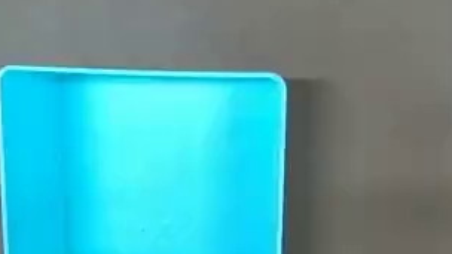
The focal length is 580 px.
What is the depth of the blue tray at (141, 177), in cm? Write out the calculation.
Actual size ~ 25.7 cm
Opposite edges: (5, 242), (280, 250)
Size in pixels = sqrt((280 - 5)**2 + (250 - 242)**2) = 275 px
Depth = focal length * actual size / size in pixels = 580 * 25.7 / 275 = 54.2 cm
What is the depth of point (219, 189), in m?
0.59
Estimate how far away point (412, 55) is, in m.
0.57
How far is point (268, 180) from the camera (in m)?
0.59
